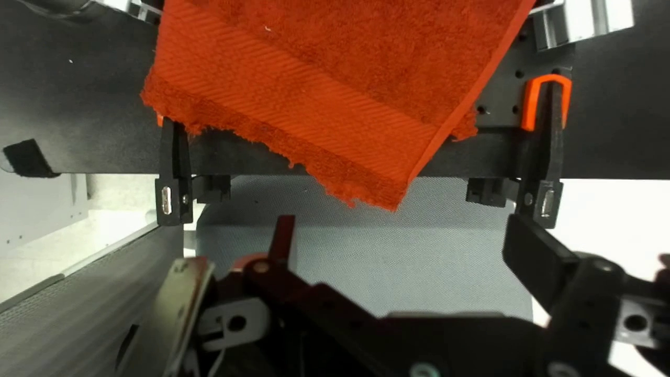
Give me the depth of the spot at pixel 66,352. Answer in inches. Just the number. 12.2
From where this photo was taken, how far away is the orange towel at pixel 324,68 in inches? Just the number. 10.5
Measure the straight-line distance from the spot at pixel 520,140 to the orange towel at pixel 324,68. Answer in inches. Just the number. 6.3
